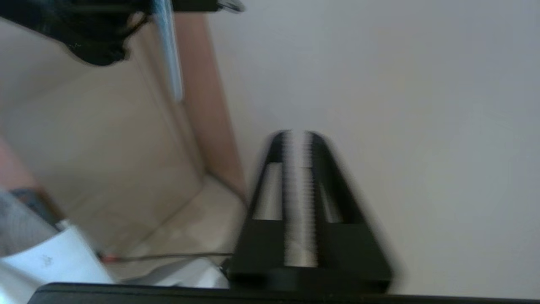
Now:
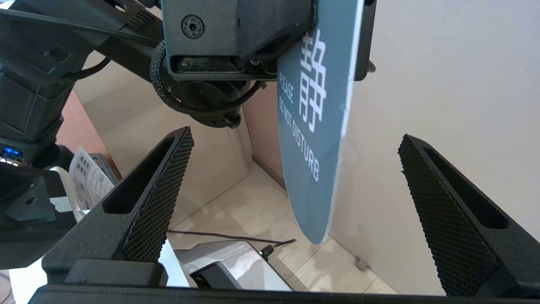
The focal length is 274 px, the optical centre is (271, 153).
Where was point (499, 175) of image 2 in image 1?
[421, 162]
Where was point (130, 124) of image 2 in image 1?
[63, 151]
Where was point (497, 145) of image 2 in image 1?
[416, 136]
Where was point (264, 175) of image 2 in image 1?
[218, 186]
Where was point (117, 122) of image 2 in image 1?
[47, 150]
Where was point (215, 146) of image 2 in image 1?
[164, 163]
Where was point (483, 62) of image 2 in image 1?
[394, 64]
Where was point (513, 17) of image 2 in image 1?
[409, 26]
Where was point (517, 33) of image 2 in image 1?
[414, 39]
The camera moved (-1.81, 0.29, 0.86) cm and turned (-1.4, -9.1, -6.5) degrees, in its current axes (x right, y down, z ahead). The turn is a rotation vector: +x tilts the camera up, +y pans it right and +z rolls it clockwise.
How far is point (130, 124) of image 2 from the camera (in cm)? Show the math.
Same point in image 1: (63, 151)
Lens distortion: small
Without the rotation = (63, 151) rotated by (1.4, 9.1, 6.5) degrees = (126, 126)
Parallax in x = 126 - 130 = -4 px, too small to triangulate
Depth by eye ≈ 77.1 cm
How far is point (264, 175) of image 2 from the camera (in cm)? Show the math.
Same point in image 1: (218, 186)
Lens distortion: small
Without the rotation = (218, 186) rotated by (1.4, 9.1, 6.5) degrees = (259, 175)
Parallax in x = 259 - 264 = -5 px, too small to triangulate
Depth by eye ≈ 114.3 cm
